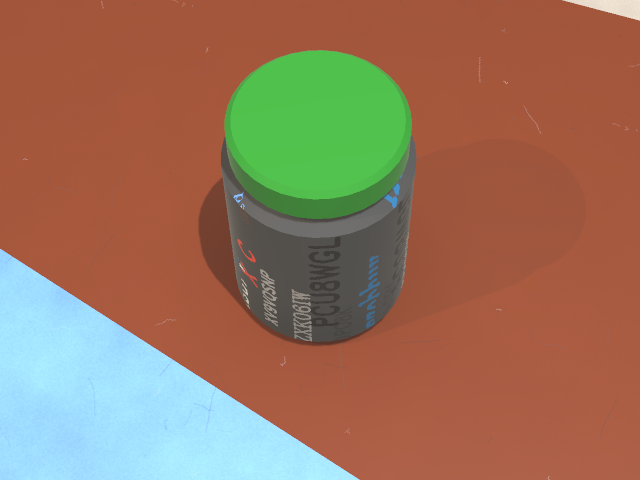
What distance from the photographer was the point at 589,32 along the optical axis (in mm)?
522

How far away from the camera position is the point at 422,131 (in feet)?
1.622

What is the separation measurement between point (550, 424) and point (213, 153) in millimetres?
175

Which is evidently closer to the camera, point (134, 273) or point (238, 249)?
point (238, 249)

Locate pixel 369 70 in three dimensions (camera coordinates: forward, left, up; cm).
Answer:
(38.5, -1.6, 5.5)

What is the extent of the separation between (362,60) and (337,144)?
3.5 centimetres

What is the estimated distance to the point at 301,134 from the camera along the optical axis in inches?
14.62

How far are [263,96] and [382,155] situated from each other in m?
0.044

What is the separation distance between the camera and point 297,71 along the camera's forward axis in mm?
385

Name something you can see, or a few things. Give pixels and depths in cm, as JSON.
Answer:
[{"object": "jar", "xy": [319, 193], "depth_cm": 36.0}]

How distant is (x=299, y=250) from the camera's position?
15.05 inches

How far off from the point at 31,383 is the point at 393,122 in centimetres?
16.9

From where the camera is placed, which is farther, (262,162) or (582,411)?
(582,411)

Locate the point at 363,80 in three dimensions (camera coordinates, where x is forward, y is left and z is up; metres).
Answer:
(0.383, -0.014, 0.052)

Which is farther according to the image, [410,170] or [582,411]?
[582,411]

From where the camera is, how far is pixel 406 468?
16.38 inches

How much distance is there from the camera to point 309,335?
0.432 m

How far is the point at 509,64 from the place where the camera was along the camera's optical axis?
513mm
